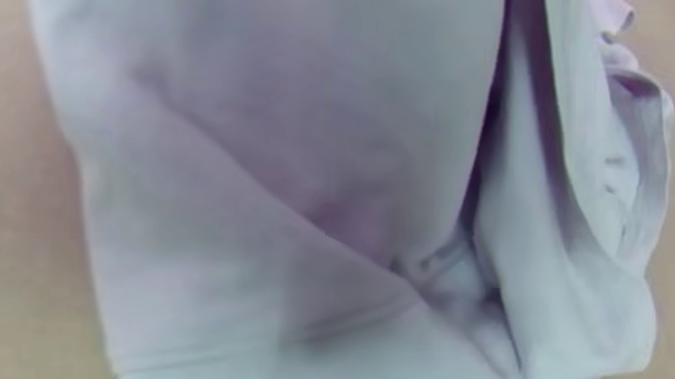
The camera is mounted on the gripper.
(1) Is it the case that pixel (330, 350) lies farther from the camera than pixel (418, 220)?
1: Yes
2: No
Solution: 2
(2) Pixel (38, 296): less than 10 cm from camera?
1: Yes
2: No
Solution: 2
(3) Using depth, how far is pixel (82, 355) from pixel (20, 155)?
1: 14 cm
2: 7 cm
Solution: 2
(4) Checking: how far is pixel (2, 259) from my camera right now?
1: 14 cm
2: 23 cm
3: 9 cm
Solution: 1
